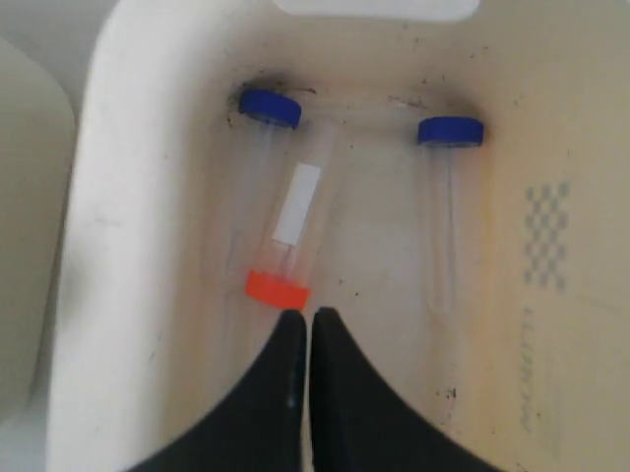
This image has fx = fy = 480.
(1) For this image, determine the depth of the point at <358, 229>. Report lengths in centimeters. Digits only.
Solution: 28.2
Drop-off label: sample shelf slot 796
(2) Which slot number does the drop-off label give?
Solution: The label gives slot 796.
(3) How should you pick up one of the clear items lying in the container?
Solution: Grip it gently, without squeezing hard.
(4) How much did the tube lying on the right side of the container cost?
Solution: Can't tell from the photo.
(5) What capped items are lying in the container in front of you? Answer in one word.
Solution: Tubes
(6) Please tell me whether the orange-capped tube seen at <276, 287> or the point at <246, 394> is farther from the camera.
Solution: orange-capped tube seen at <276, 287>
